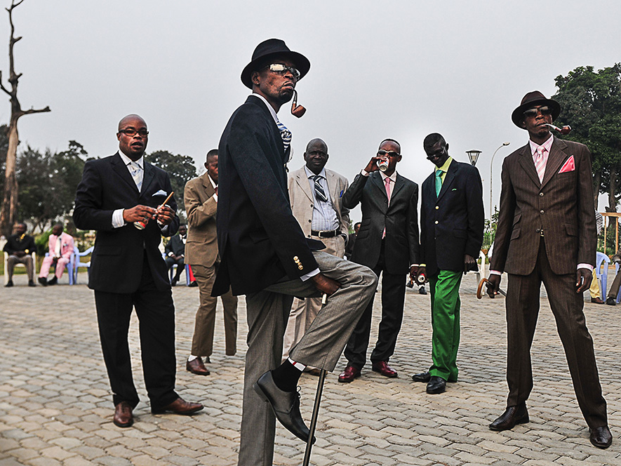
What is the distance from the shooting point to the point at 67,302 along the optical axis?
48.5 ft

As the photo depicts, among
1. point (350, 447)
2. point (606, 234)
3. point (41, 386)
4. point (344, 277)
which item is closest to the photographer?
point (344, 277)

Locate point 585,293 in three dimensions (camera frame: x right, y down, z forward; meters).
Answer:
(7.33, 1.62, 17.61)

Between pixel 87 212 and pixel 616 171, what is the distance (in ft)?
166

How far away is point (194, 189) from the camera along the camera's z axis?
24.3 ft

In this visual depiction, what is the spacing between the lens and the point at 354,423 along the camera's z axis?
200 inches

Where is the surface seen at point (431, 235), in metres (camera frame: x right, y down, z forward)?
(1.25, 0.03, 6.77)

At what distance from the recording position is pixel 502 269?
544 cm

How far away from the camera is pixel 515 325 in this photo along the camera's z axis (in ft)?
17.1

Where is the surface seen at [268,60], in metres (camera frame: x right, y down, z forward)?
(-0.24, -0.99, 3.80)

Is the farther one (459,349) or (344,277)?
(459,349)

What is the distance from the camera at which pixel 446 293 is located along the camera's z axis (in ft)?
21.2

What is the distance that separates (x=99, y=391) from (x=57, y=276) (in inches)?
612

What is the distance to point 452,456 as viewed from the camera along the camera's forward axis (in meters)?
4.28

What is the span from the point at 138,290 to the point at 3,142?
248 feet

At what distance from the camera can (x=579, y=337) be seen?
486 cm

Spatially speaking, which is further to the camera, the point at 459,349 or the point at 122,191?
the point at 459,349

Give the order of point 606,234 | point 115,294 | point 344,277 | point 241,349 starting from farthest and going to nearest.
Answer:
point 606,234 → point 241,349 → point 115,294 → point 344,277

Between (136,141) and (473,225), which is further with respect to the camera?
(473,225)

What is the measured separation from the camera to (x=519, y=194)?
527 cm

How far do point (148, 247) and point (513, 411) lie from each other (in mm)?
3159

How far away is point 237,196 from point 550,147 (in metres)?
2.83

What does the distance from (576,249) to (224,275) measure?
2.76 meters
